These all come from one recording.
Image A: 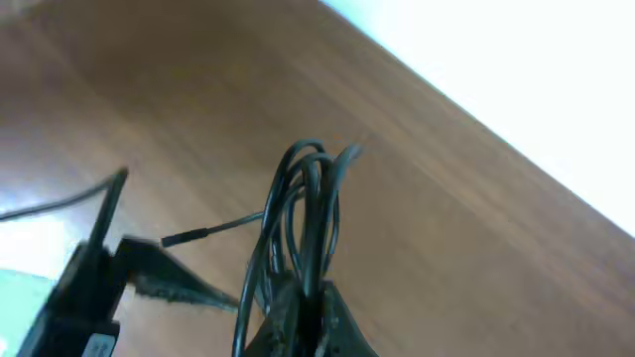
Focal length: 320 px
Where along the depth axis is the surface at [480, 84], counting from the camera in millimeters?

511 millimeters

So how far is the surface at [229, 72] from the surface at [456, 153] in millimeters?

416 millimeters

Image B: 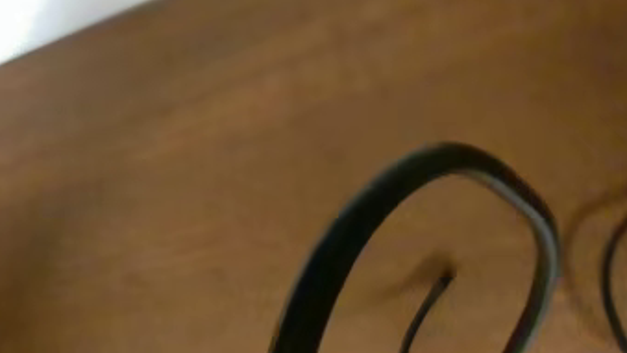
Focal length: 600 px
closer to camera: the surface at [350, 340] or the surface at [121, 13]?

the surface at [350, 340]

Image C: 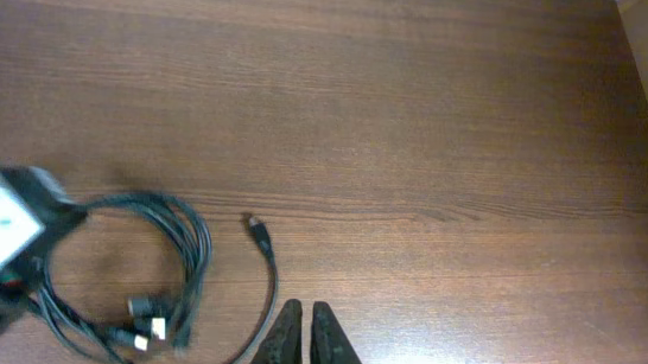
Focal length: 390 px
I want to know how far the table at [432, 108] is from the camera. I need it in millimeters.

566 millimeters

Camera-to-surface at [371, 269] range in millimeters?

474 millimeters

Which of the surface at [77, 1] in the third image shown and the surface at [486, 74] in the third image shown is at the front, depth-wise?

the surface at [77, 1] in the third image shown

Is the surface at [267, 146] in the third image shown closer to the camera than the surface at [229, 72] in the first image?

yes

